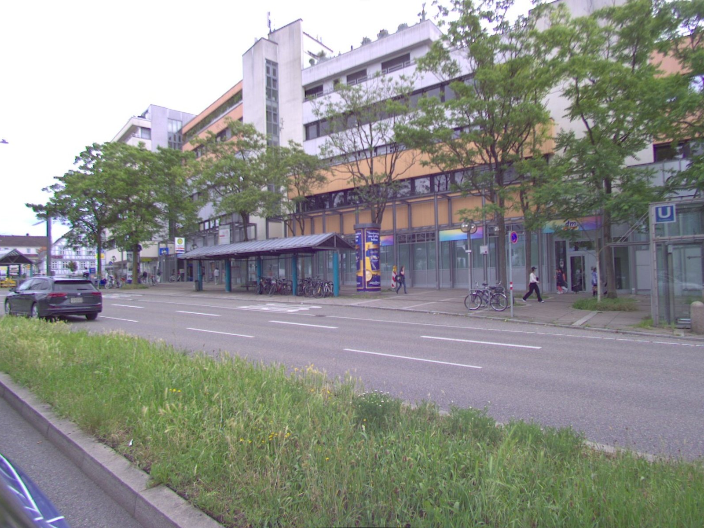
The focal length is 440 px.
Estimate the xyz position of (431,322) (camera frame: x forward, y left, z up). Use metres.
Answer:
(15.39, -2.84, -2.00)

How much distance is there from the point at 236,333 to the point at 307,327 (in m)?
2.34

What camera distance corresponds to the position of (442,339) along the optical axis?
1087 centimetres

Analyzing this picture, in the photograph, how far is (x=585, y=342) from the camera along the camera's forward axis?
10.2 m

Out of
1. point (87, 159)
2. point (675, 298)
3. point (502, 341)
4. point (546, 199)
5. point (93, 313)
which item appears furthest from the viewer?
point (87, 159)

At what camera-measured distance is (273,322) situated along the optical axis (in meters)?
15.2

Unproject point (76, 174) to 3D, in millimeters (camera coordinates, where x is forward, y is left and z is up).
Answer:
(36095, 22050, 6951)

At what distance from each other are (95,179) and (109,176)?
10.1ft

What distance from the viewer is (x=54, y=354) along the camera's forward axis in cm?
626

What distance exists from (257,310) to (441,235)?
1402 cm

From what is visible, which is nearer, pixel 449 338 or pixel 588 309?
pixel 449 338

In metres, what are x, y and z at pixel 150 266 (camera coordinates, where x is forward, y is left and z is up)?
(63.99, 28.76, -0.36)

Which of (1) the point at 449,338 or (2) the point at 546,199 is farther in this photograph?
(2) the point at 546,199

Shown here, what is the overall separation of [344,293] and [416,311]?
11874 mm

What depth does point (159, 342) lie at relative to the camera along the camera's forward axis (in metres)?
10.1

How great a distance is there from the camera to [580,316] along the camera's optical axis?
15.4 metres

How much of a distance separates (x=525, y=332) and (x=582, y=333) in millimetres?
1503

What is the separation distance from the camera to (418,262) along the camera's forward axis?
109 ft

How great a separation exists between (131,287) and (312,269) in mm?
15649

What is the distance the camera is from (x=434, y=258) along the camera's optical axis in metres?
32.5

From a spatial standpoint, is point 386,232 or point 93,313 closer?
point 93,313

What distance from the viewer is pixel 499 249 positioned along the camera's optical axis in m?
24.4

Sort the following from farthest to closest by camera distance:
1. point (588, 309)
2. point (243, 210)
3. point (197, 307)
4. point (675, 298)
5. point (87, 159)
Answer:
1. point (87, 159)
2. point (243, 210)
3. point (197, 307)
4. point (588, 309)
5. point (675, 298)
